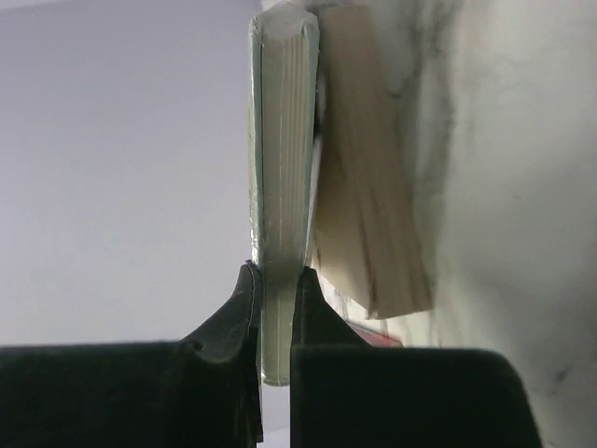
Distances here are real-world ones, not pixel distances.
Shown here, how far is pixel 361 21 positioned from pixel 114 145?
24.11 inches

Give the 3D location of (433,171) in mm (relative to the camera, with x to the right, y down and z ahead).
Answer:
(44, -19, 122)

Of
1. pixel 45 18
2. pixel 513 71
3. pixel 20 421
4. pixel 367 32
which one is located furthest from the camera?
pixel 45 18

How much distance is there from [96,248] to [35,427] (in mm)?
801

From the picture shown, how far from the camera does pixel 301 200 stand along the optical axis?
0.387 feet

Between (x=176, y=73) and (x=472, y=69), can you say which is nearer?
(x=472, y=69)

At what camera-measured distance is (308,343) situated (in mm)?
74

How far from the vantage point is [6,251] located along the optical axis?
27.17 inches

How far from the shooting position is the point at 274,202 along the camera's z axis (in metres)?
0.116

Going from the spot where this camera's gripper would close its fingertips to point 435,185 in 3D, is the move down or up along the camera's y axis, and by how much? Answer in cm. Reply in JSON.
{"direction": "up", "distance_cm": 3.3}

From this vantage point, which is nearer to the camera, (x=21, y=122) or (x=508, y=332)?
(x=508, y=332)

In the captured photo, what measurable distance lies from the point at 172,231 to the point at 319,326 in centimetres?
71.1

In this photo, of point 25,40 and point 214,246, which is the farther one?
point 214,246

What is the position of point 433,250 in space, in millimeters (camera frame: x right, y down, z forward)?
(49, 9, 135)

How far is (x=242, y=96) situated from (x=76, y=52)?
0.259 meters

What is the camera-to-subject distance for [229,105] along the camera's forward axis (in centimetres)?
64.2

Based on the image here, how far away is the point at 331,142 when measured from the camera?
14.5 centimetres

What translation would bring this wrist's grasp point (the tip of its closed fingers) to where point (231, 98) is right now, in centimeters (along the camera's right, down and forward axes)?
(-11.6, -24.3, 48.8)

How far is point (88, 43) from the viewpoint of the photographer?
555mm

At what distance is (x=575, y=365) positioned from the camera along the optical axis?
7.8cm

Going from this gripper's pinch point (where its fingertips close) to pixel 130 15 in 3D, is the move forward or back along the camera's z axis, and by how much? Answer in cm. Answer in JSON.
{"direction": "forward", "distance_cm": 39.9}

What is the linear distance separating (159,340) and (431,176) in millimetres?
904

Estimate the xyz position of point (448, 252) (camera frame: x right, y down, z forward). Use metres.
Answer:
(0.050, 0.009, 0.124)

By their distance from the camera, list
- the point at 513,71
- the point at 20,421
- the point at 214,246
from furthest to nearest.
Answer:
the point at 214,246 → the point at 513,71 → the point at 20,421

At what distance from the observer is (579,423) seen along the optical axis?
8.1 centimetres

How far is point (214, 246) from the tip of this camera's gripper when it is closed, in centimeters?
65.9

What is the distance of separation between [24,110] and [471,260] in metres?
0.714
